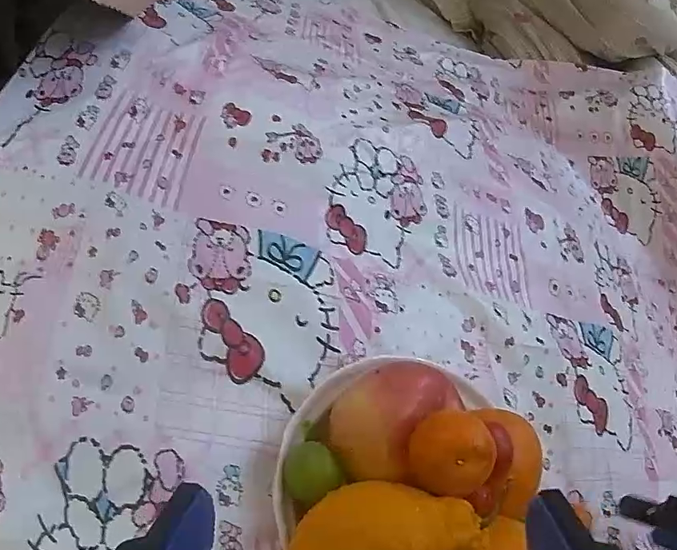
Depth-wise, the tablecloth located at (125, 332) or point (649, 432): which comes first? The tablecloth located at (125, 332) sits closer.
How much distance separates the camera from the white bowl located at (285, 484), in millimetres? Close to 253mm.
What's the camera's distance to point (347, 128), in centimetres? I'd say 48.1cm.
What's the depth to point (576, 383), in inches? That's 16.4in.
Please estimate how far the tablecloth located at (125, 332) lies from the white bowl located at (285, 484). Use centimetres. The distance is about 13.2cm.
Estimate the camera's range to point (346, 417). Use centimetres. Close to 26.4cm.
